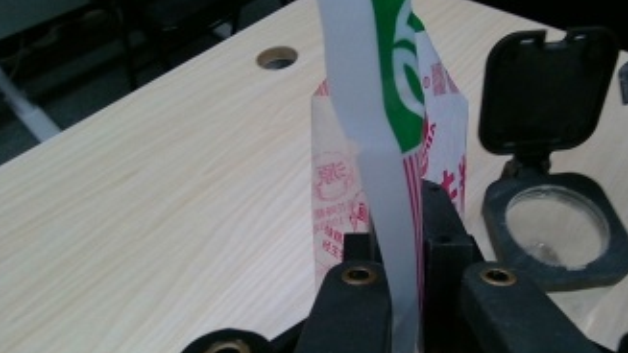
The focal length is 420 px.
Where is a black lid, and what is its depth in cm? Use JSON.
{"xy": [548, 79], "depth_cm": 23.4}
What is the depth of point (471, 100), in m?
0.433
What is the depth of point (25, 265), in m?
0.328
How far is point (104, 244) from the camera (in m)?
0.338
